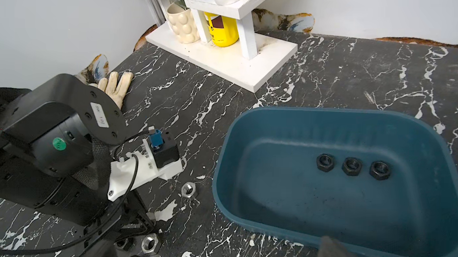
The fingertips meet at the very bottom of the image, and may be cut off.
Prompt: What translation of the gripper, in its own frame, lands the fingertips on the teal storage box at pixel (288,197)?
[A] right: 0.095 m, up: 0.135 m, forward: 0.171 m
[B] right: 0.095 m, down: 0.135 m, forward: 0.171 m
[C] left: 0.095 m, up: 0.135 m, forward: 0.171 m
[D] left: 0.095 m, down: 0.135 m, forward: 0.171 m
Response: B

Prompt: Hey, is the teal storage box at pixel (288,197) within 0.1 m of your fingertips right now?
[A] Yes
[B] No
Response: B

